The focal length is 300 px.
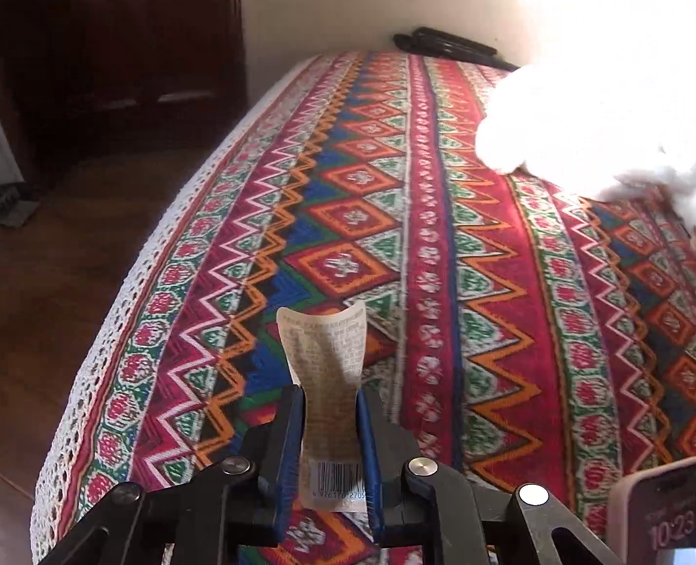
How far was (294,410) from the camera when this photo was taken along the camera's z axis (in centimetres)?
9.0

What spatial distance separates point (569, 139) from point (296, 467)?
255 millimetres

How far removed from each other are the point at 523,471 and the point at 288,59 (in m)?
0.76

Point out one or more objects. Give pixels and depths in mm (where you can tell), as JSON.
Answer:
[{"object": "tan card", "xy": [330, 390], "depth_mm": 108}, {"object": "patterned cloth", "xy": [506, 312]}]

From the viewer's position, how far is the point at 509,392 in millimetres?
121

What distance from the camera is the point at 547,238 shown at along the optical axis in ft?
0.58

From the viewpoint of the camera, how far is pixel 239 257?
0.552 feet

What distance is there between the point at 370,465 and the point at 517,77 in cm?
27.6

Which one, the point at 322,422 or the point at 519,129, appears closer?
the point at 322,422

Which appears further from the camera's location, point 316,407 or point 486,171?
point 486,171

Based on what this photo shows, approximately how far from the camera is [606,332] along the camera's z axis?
13.5cm

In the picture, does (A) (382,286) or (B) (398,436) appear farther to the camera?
(A) (382,286)

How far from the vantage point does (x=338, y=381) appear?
109 millimetres

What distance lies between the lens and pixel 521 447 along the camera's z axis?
0.10m

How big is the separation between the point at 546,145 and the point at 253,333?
232mm

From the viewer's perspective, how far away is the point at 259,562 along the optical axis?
78 millimetres

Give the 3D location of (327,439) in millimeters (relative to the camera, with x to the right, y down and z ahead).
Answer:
(-7, 56, 103)

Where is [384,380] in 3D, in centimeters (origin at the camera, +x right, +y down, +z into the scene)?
(1.5, 4.0, 12.6)
